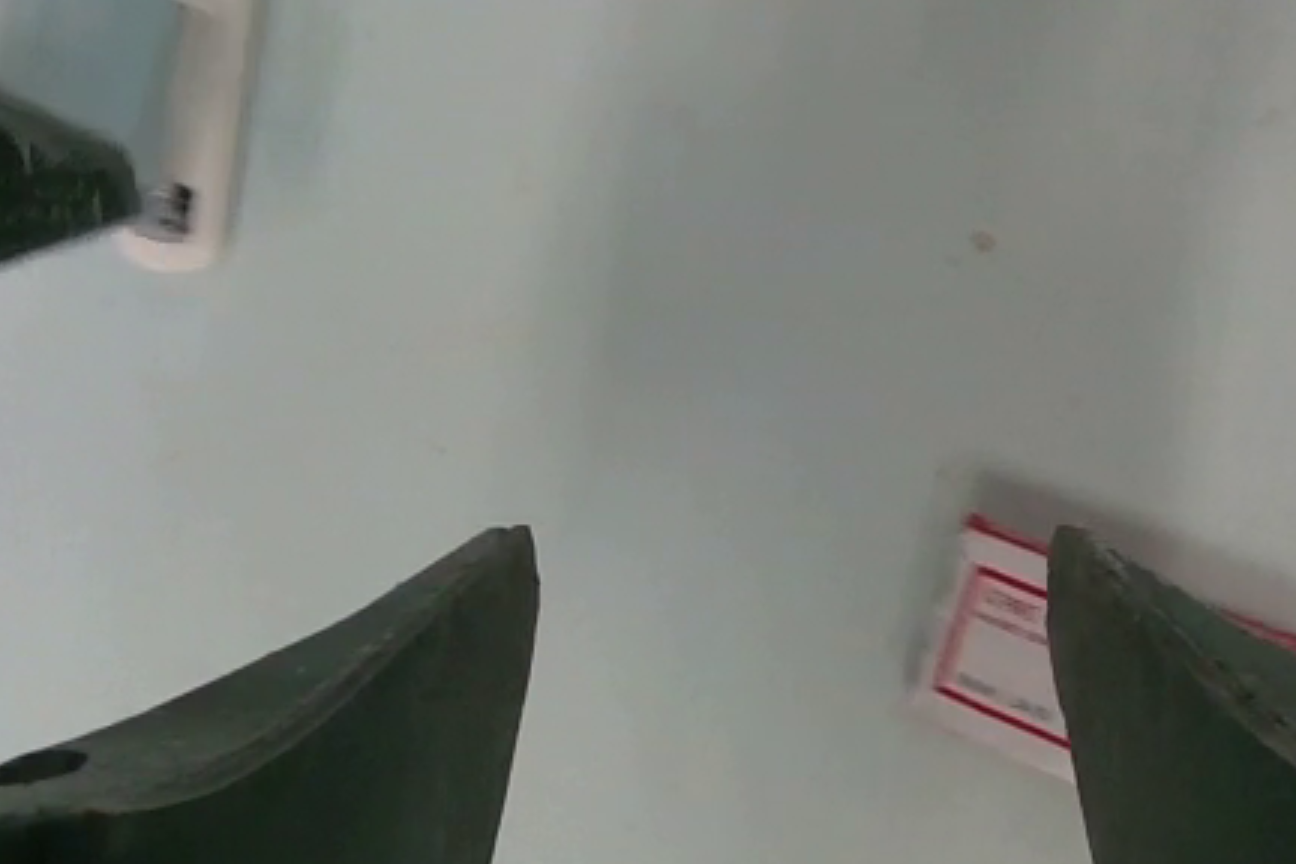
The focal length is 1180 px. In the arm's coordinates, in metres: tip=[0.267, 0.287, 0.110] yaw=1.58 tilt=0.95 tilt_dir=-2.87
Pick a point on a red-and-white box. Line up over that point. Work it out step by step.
Red-and-white box: at (1024, 643)
Going straight down, the gripper lands at: (948, 516)
Offset right in the picture ≈ 0.017 m
Offset up in the picture ≈ -0.023 m
Picture right, in the arm's axes = (cos(yaw), sin(yaw)) = (cos(1.58), sin(1.58)) = (-0.009, 1.000)
Picture up, in the arm's axes = (-sin(yaw), cos(yaw)) = (-1.000, -0.009)
Move = offset right × picture right + offset up × picture up = 0.017 × (-0.009, 1.000) + (-0.023) × (-1.000, -0.009) = (0.023, 0.017) m
Goal = tip + move = (0.267, 0.287) + (0.023, 0.017) = (0.290, 0.304) m
Length of the move = √(0.023² + 0.017²) = 0.029 m
Lined up before moving (within 0.02 m)? 0.029 ≥ 0.02, so no
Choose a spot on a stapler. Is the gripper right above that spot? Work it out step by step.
Stapler: at (169, 22)
Going straight down, the gripper lands at: (948, 516)
Offset right in the picture ≈ -0.192 m
Offset up in the picture ≈ 0.120 m
Picture right, in the arm's axes = (cos(yaw), sin(yaw)) = (cos(1.58), sin(1.58)) = (-0.009, 1.000)
Picture up, in the arm's axes = (-sin(yaw), cos(yaw)) = (-1.000, -0.009)
Move = offset right × picture right + offset up × picture up = -0.192 × (-0.009, 1.000) + 0.120 × (-1.000, -0.009) = (-0.118, -0.193) m
Goal = tip + move = (0.267, 0.287) + (-0.118, -0.193) = (0.149, 0.094) m
Length of the move = √((-0.118)² + (-0.193)²) = 0.226 m
Lined up (within 0.02 m)? 0.226 ≥ 0.02, so no
